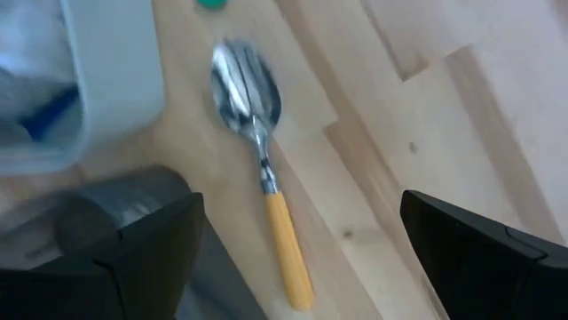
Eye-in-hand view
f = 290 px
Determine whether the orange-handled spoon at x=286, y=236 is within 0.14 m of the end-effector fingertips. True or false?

True.

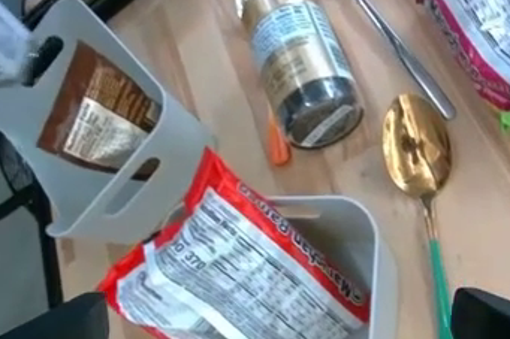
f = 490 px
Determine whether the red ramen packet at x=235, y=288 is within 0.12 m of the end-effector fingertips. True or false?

False.

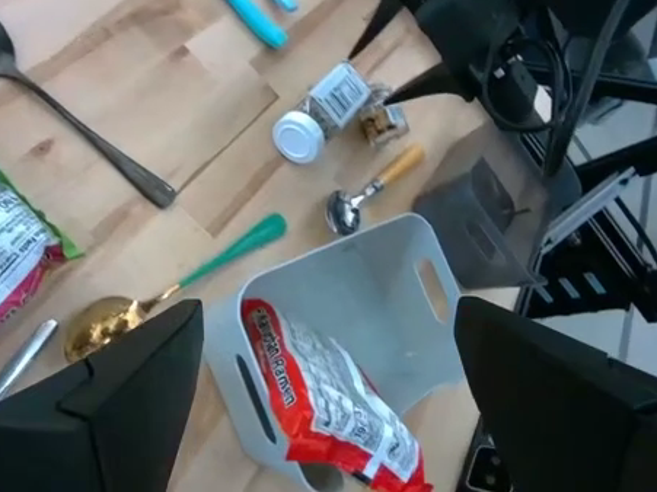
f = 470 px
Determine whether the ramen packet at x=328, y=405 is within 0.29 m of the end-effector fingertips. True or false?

True.

